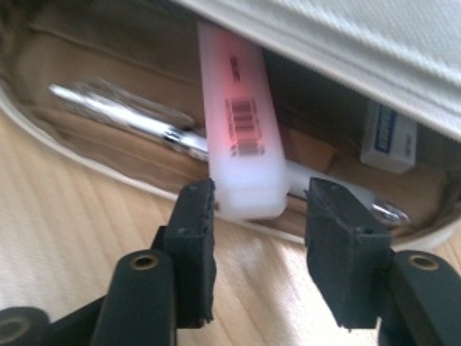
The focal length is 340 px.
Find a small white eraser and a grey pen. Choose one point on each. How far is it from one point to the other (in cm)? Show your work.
Small white eraser: pixel (391, 128), depth ≈ 13.7 cm
Grey pen: pixel (97, 100), depth ≈ 13.7 cm
Offset in the image plane ≈ 12.0 cm
Depth offset = 13.7 - 13.7 = 0.0 cm
Straight-line distance = sqrt(offset in the image plane^2 + depth offset^2) = sqrt(12.0^2 + 0.0^2) = 12.0 cm
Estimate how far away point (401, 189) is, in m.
0.139
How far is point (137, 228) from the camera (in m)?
0.133
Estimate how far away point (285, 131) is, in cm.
13.8
